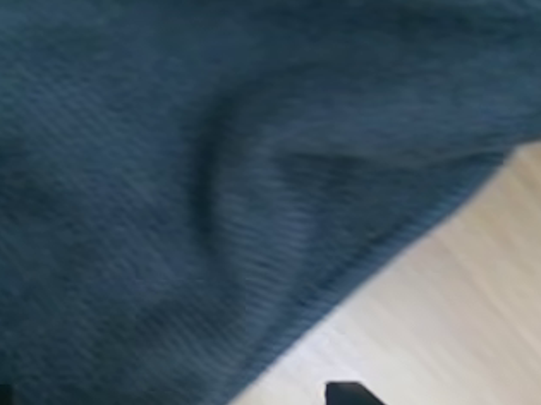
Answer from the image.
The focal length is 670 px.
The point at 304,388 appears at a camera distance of 15.6 cm.
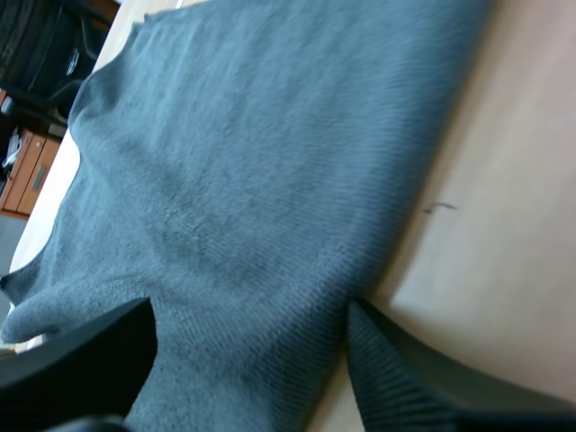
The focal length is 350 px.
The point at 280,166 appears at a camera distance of 15.7 cm.
